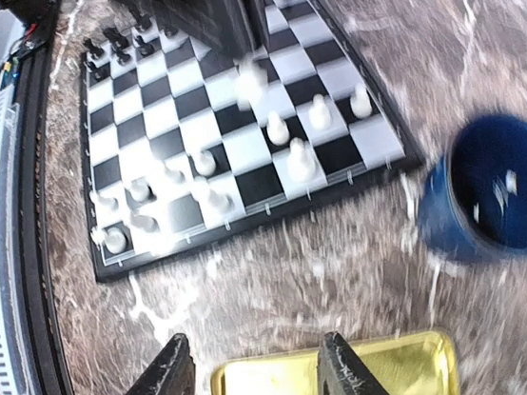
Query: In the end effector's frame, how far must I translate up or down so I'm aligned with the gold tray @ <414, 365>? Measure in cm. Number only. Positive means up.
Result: -11.1
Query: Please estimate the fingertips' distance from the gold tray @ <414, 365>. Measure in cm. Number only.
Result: 16.6
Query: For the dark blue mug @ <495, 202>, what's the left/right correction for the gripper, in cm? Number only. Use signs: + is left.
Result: -18.2
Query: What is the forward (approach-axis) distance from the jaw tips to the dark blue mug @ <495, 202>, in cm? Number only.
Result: 11.5
